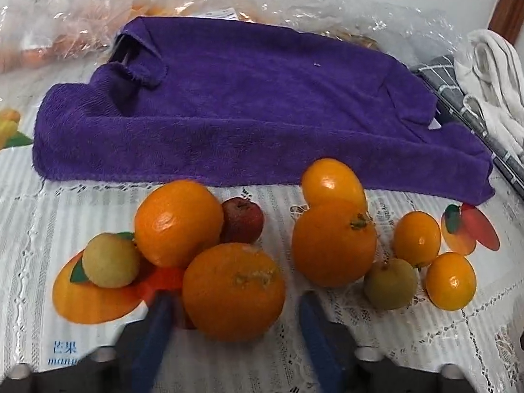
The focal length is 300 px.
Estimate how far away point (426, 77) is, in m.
0.32
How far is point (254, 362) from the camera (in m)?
0.12
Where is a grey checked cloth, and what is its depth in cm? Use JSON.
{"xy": [437, 72], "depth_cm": 32.0}
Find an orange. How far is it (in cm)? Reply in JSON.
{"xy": [233, 292], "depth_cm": 10.3}
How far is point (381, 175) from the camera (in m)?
0.18
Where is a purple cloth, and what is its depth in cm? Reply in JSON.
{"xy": [206, 100], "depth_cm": 21.5}
